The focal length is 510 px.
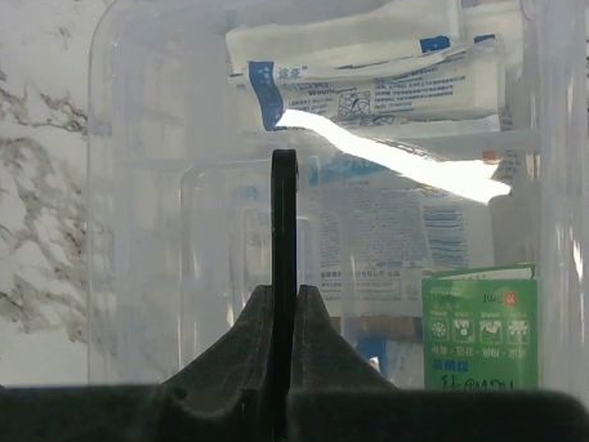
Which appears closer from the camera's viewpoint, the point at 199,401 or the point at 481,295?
the point at 199,401

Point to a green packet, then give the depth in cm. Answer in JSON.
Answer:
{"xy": [480, 329], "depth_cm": 14.6}

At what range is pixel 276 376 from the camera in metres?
0.095

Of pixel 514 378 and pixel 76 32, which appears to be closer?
pixel 514 378

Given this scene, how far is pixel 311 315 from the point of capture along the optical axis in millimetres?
116

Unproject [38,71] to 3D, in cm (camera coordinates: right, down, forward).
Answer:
(-19.4, -11.3, 38.9)

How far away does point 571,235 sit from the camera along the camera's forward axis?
0.247 m

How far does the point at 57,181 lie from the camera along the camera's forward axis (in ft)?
1.252

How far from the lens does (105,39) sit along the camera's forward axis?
36.3cm

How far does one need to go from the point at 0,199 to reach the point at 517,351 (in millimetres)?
400

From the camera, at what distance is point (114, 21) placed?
35.9cm

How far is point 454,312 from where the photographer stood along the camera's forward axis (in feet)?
0.491

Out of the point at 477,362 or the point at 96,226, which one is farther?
the point at 96,226

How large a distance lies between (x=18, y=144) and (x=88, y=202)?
84 millimetres

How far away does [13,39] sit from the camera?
1.311 ft

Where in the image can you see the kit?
(154, 115)

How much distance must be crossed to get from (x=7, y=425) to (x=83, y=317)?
1.211ft

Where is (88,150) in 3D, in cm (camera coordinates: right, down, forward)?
(-14.8, -5.1, 37.0)

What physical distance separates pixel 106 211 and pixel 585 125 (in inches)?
11.98
